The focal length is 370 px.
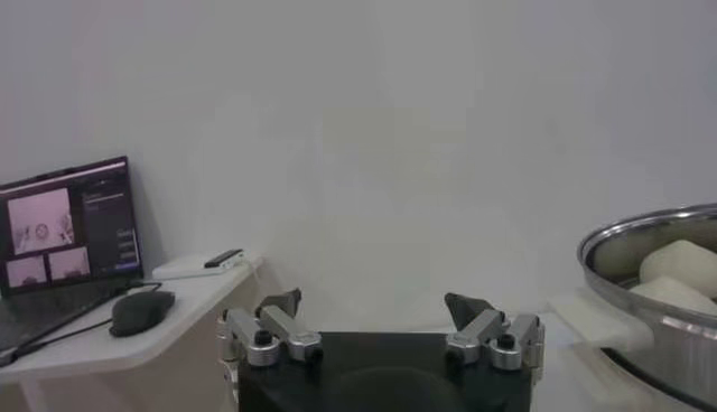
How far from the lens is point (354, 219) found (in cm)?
71.2

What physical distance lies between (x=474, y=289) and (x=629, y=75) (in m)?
0.442

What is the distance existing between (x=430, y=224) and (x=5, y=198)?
3.040 feet

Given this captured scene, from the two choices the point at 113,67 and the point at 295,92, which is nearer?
the point at 295,92

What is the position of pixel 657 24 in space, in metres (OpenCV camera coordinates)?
(0.471, -0.297, 0.579)

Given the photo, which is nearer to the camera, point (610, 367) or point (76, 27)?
point (610, 367)

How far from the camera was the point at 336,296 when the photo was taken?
739mm

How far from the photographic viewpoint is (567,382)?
507 mm

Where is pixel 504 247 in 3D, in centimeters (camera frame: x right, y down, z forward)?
(26.8, 6.6, 67.5)

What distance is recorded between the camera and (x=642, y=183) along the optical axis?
24.52 inches

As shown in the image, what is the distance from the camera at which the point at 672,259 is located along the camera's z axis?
39.9 cm

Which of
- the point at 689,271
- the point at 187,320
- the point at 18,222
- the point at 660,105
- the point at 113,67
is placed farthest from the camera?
the point at 18,222

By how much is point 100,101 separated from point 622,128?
0.996m

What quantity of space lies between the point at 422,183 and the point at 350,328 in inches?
12.74

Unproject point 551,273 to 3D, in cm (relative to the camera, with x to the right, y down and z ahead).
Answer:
(35.2, 11.2, 67.0)

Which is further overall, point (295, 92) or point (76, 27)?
point (76, 27)

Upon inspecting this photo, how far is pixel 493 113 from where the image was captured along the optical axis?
0.643m

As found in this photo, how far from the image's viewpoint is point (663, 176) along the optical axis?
615 mm

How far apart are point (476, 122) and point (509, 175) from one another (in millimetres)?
110

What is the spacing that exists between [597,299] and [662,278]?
0.074m

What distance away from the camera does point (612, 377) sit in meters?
0.316

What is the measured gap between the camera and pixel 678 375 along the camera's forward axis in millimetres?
267

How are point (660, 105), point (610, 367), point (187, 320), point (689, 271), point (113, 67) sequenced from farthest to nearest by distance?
point (113, 67), point (660, 105), point (187, 320), point (689, 271), point (610, 367)
